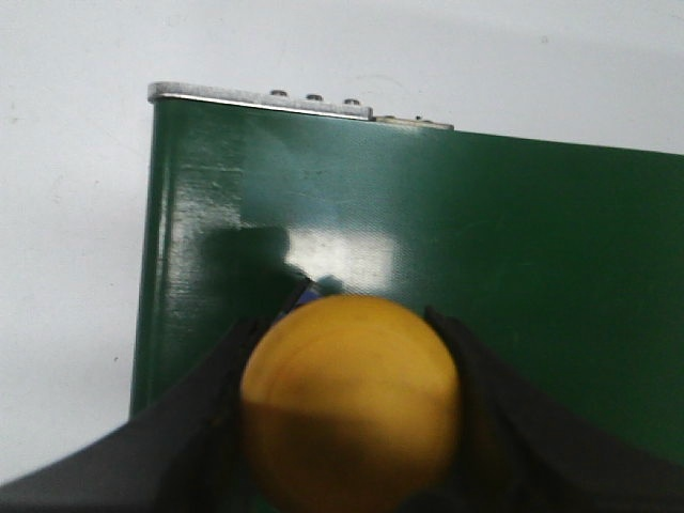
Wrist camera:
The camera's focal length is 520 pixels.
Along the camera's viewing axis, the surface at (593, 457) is 6.8 cm out.
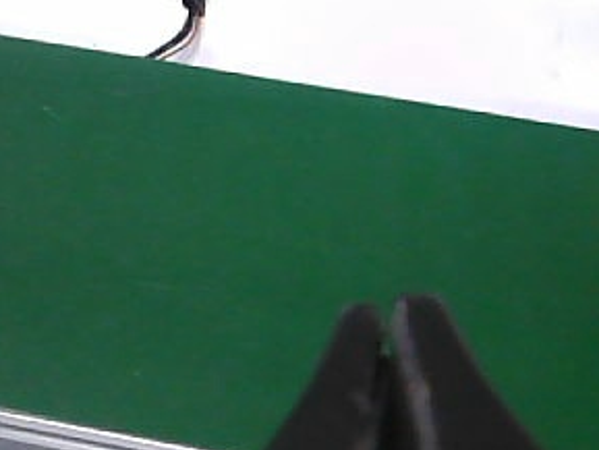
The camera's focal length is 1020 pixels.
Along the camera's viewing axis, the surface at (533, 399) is 32.1 cm out.
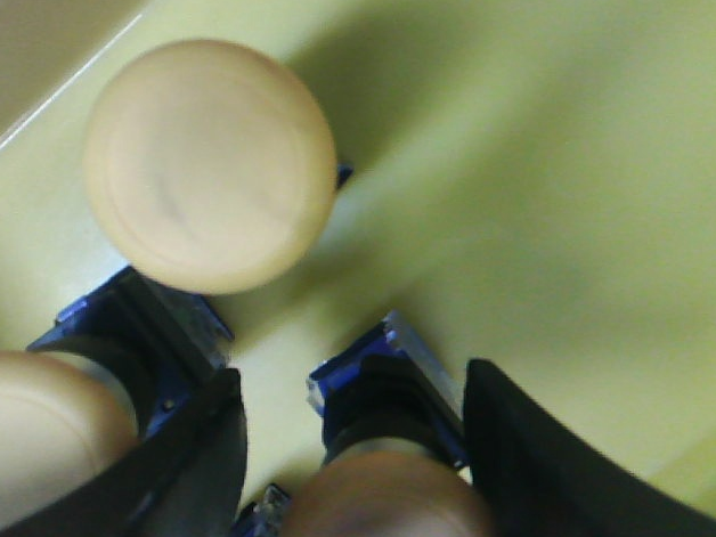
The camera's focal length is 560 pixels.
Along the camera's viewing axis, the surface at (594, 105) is 15.4 cm out.
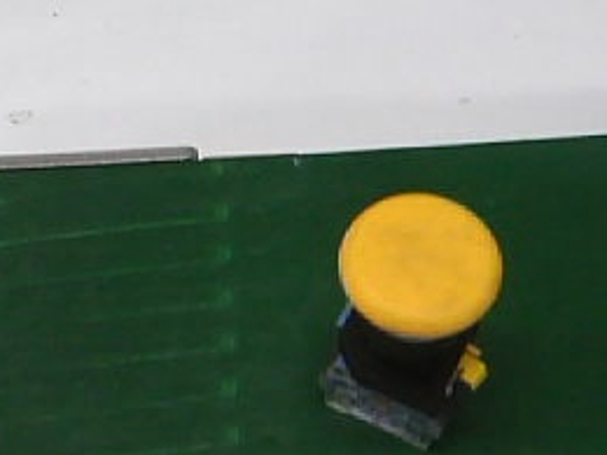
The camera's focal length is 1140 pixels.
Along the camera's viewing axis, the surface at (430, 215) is 26.7 cm out.
